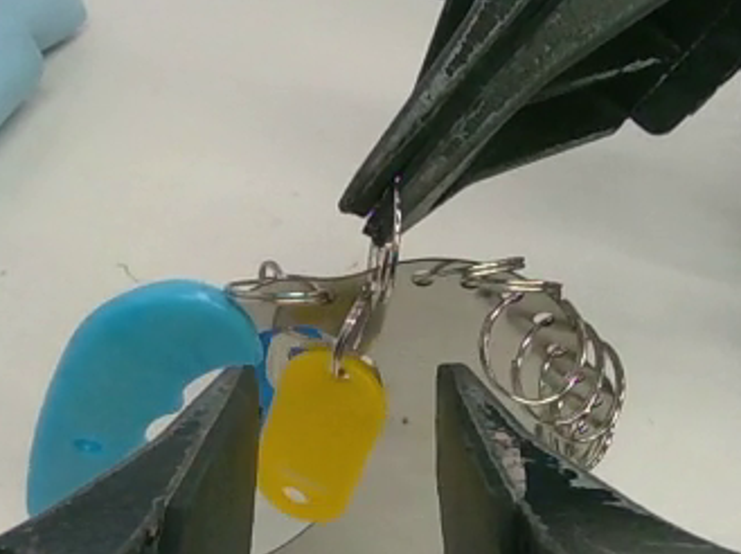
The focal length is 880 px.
Which way in the image should the yellow-tagged key at (327, 417) be dragged so it ends up nearer the blue-tagged key at (147, 343), right or left?

left

A hand reaching in from which edge of the photo is more likely to knock the blue-tagged key at (147, 343), left or right?

left

